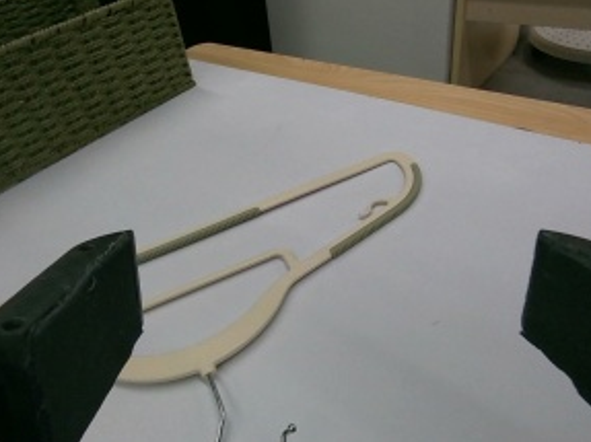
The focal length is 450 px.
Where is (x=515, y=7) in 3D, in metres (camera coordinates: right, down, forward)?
(0.632, -0.615, 1.280)

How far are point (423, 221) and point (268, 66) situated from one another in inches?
15.52

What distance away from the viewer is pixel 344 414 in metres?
0.22

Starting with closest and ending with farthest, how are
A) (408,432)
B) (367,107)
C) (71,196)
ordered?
(408,432)
(71,196)
(367,107)

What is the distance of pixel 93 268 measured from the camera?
78 mm

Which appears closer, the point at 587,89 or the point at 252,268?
the point at 252,268

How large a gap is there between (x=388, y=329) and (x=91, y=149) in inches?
14.88

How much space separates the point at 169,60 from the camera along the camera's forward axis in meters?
0.53

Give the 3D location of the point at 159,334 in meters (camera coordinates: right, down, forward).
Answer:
(-0.084, 0.070, 0.276)

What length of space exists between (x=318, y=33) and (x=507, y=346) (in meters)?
1.68

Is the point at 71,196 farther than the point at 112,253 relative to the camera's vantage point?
Yes

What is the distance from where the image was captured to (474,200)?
32.5 centimetres

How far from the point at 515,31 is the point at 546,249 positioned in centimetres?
205.2

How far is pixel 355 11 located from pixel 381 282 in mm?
1514

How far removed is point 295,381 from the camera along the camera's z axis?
23.9 cm

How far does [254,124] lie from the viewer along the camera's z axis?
465mm

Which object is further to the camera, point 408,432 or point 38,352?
point 408,432

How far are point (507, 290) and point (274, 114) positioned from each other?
0.30m

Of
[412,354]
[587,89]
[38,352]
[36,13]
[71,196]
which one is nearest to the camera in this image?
[38,352]

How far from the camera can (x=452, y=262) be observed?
0.933 feet

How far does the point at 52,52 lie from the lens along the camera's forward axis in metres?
0.43

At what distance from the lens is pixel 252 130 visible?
456 mm

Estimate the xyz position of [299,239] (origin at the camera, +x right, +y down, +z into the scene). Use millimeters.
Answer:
(3, 13, 322)
